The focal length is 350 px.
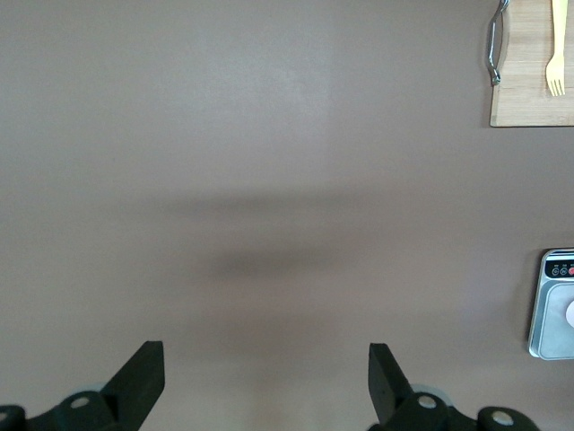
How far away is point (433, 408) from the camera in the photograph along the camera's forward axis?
0.100 m

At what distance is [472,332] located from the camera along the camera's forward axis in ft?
2.027

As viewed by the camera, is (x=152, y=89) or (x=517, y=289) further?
(x=517, y=289)

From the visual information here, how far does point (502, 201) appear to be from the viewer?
22.17 inches

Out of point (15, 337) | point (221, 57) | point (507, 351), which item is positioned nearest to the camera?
point (221, 57)

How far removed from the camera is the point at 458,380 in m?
0.640

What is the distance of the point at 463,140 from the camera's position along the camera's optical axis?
535 millimetres

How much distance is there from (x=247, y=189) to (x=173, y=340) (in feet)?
0.938

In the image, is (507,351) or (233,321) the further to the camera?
(507,351)

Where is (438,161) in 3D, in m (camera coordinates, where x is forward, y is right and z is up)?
(0.540, 0.231, 0.091)

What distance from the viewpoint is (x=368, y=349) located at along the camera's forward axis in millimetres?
612

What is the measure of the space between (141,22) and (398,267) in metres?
0.528

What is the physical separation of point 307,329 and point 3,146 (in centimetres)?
53.8

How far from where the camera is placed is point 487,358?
0.633m

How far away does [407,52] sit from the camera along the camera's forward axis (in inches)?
19.67

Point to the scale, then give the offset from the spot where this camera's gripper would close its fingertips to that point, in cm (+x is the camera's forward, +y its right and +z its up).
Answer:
(556, 310), offset (42.2, 46.5, -9.2)

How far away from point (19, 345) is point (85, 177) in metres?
0.309

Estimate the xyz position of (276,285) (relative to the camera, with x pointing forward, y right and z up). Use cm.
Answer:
(57.2, -2.2, -10.9)
